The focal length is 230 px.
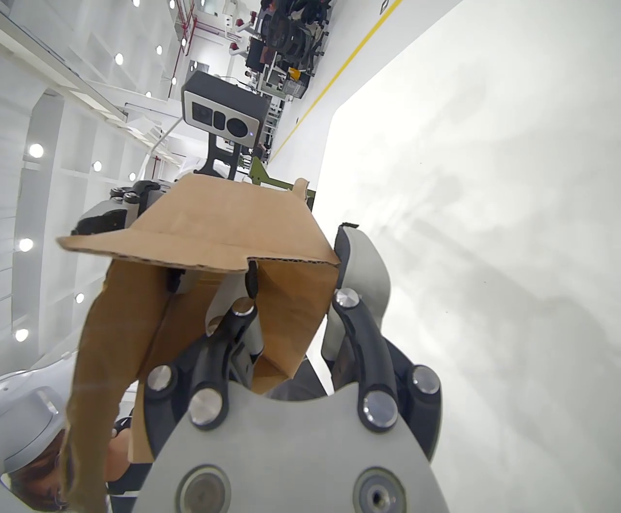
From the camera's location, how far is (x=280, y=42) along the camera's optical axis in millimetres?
3378

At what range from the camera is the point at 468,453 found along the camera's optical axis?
0.561ft

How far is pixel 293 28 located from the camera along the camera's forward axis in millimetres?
3316

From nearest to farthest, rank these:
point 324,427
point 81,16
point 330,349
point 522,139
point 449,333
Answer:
point 324,427
point 330,349
point 522,139
point 449,333
point 81,16

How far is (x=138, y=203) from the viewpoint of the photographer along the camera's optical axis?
7.07 inches

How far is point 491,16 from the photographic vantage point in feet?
0.660

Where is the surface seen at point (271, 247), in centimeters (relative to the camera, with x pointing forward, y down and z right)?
(9.3, 0.0, -1.1)

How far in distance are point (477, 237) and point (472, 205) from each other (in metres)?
0.032

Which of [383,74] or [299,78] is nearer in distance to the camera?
[383,74]

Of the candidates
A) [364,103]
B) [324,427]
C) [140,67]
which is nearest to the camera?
[324,427]

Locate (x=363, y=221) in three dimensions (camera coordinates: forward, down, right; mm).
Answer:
(393, -43, 107)

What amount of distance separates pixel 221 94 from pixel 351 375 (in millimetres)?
214

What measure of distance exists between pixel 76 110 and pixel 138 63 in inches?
71.72

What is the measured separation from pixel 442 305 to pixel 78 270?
6.066m

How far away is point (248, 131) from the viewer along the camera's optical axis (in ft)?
0.652

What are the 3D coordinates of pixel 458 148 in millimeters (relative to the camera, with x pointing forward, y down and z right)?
(230, -102, 166)

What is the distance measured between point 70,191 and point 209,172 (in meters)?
5.385

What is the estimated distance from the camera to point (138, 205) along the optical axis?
17.9 centimetres

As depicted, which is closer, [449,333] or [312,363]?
[449,333]

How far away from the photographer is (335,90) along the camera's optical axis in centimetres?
272.5

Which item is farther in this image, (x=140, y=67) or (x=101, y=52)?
(x=140, y=67)

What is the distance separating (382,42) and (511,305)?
2403 mm

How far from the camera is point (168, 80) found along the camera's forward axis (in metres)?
5.581
